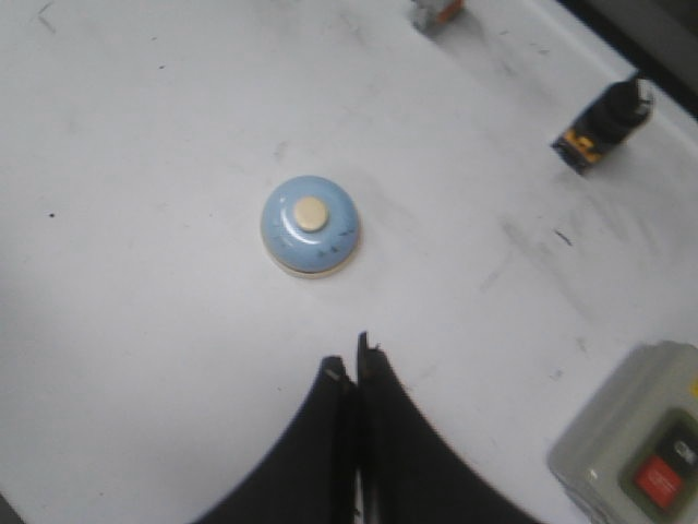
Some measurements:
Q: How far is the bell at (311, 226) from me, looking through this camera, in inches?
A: Its depth is about 11.7 in.
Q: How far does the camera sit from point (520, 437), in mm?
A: It's about 320 mm away.
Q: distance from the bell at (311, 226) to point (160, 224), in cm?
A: It comes to 10.3 cm.
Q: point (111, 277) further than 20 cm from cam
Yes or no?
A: yes
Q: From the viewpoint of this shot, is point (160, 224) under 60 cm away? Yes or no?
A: yes
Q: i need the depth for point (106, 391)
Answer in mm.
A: Estimated at 311 mm.
